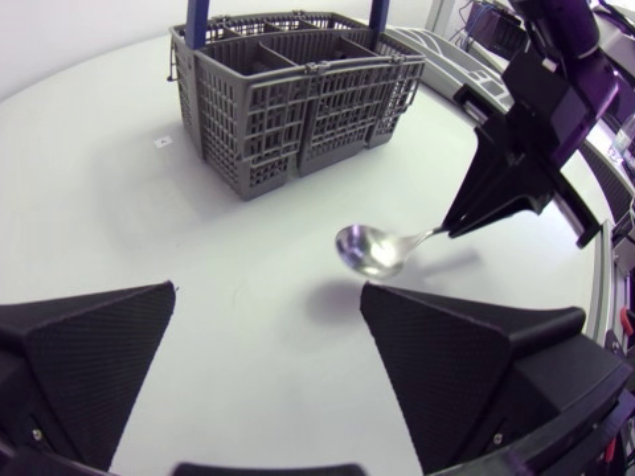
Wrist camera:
the spoon at (367, 251) range from camera - 19.7cm
the spot at (201, 151) range from camera - 24.5cm
the spot at (109, 65) range from camera - 36.1cm
